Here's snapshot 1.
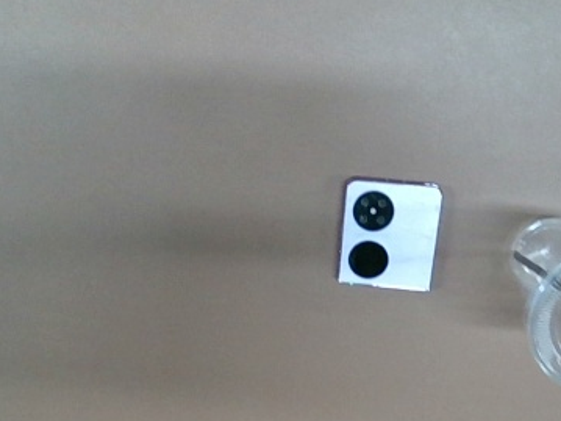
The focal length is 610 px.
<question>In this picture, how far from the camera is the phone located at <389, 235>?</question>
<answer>approximately 18.9 inches</answer>
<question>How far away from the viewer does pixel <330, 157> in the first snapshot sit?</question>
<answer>approximately 18.9 inches</answer>
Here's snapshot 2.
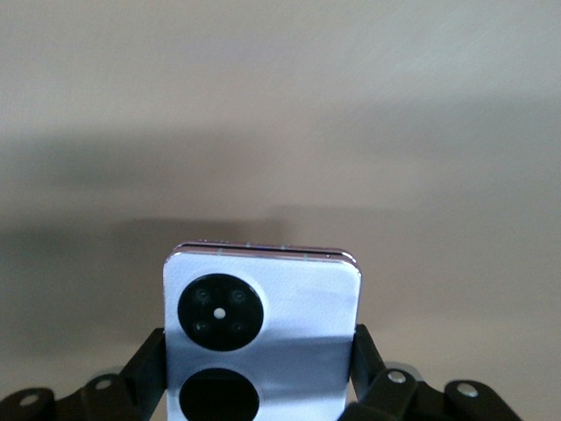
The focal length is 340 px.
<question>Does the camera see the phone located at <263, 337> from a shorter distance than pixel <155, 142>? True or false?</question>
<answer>true</answer>
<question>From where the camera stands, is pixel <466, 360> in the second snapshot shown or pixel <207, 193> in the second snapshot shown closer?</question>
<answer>pixel <207, 193> in the second snapshot shown</answer>
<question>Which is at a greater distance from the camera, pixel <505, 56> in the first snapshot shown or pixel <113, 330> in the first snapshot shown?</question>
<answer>pixel <113, 330> in the first snapshot shown</answer>
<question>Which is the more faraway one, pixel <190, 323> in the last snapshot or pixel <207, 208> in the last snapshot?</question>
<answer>pixel <207, 208> in the last snapshot</answer>
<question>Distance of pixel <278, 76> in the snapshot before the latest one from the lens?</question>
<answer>approximately 18.6 inches</answer>
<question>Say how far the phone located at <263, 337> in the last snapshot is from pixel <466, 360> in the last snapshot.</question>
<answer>approximately 8.0 inches</answer>
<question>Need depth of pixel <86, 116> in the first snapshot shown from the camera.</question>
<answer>approximately 19.8 inches</answer>
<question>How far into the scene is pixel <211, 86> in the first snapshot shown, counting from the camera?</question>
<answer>approximately 19.0 inches</answer>
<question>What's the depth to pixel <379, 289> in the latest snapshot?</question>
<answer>approximately 9.1 inches</answer>
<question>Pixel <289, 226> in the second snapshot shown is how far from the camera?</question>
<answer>approximately 8.5 inches</answer>
